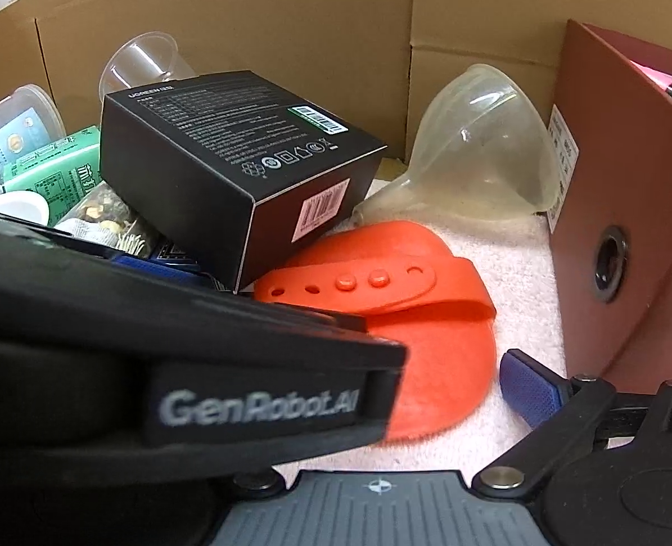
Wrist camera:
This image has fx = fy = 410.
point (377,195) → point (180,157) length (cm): 10.9
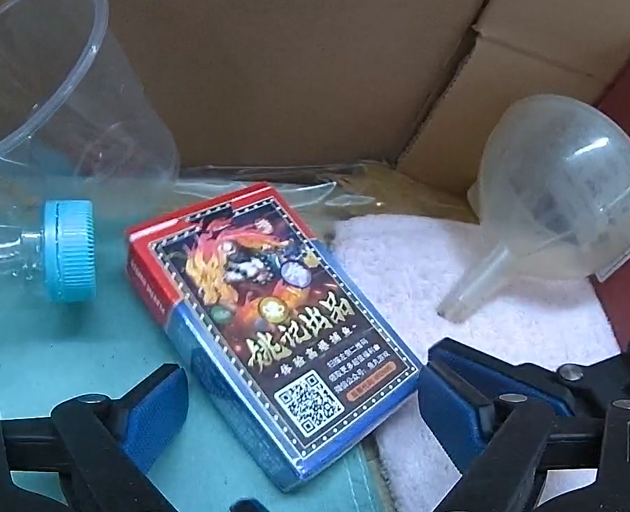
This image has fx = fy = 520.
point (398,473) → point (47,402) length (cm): 11.3
